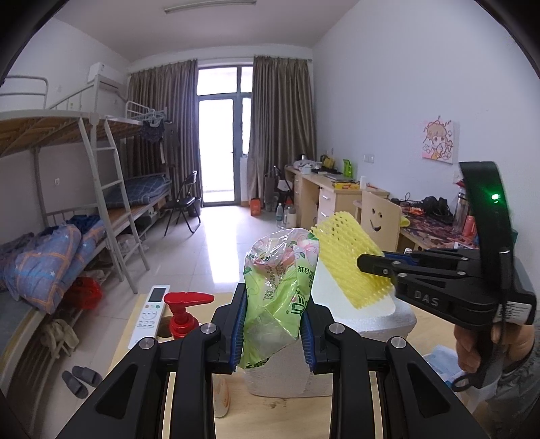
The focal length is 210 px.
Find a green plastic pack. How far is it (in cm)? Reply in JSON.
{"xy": [280, 287], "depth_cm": 9.8}
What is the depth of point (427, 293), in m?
0.10
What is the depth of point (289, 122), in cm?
310.6
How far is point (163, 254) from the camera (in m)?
2.04
